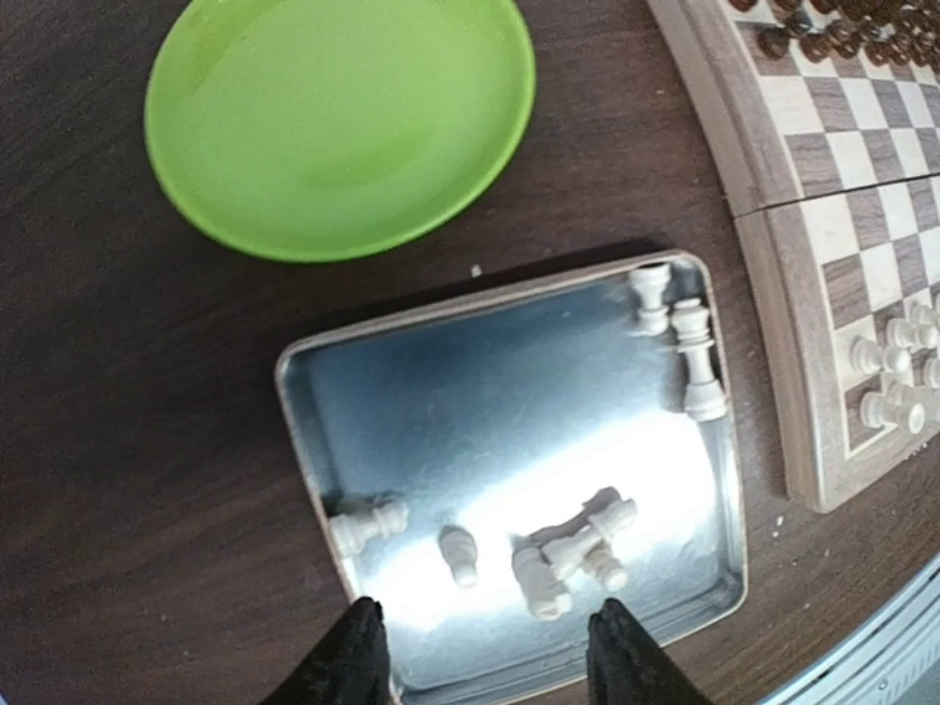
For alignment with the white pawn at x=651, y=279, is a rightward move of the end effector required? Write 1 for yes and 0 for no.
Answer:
1
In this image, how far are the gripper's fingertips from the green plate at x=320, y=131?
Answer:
17.1 cm.
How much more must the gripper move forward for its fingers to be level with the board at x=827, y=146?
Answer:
14.1 cm.
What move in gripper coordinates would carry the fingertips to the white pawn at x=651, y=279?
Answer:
6.0 cm to the right, then 4.4 cm up, then 11.0 cm forward.
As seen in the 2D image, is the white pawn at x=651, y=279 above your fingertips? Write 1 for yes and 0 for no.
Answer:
1.
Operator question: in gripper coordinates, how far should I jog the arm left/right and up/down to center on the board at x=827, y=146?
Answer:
15.7 cm to the right, then 10.7 cm up.
